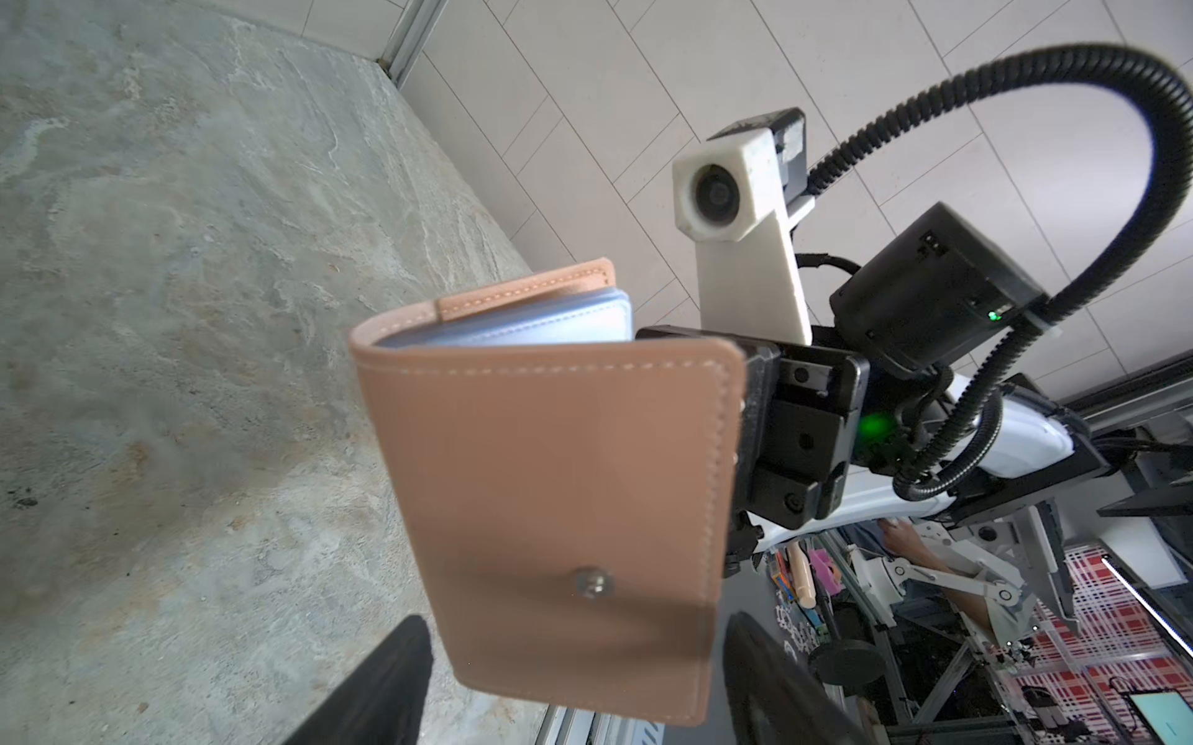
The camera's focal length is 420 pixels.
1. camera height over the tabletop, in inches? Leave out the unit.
12.5
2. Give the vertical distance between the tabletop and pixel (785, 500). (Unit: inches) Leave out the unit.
10.5
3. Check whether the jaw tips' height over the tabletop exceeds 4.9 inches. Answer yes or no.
yes
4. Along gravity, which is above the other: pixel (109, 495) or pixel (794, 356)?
pixel (794, 356)
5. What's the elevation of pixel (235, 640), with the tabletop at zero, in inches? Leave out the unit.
0.0
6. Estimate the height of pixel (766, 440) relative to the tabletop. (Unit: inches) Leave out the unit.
10.7
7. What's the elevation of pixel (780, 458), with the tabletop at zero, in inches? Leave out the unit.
10.7
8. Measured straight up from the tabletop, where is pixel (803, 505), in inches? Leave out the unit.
10.8
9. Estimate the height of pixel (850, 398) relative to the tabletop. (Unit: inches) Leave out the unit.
12.1
